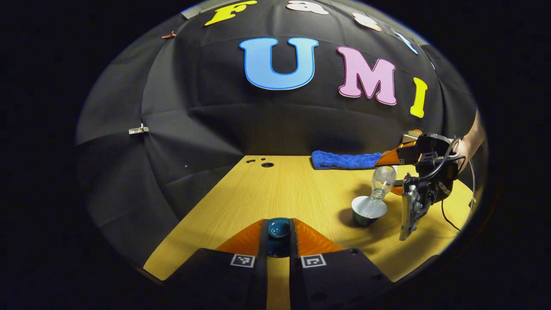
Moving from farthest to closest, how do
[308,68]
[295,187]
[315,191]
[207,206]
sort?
[308,68] → [295,187] → [315,191] → [207,206]

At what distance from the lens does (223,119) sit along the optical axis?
1.848 ft

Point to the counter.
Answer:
(275, 189)

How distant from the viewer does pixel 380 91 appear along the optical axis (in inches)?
17.40

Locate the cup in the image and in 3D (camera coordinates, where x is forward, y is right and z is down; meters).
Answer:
(369, 209), at (0.201, 0.182, 0.116)

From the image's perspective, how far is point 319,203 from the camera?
30.7cm

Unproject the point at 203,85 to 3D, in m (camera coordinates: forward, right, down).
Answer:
(0.471, -0.322, -0.366)

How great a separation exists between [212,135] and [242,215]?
476 millimetres

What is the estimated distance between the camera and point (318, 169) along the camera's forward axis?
521mm

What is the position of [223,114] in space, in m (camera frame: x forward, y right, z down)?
(0.550, -0.232, -0.217)

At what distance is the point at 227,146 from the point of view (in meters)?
0.633

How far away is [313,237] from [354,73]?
683 mm

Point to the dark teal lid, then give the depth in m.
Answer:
(278,228), 0.123 m

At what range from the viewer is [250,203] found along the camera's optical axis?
1.037 feet

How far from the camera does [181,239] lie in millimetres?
165

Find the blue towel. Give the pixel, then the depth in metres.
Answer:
(344,160), 0.565 metres

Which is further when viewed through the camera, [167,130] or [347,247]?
[167,130]

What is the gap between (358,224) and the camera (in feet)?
0.692

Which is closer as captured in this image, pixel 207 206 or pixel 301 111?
pixel 207 206

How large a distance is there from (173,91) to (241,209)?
2.111 ft

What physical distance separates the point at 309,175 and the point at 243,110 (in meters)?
0.404
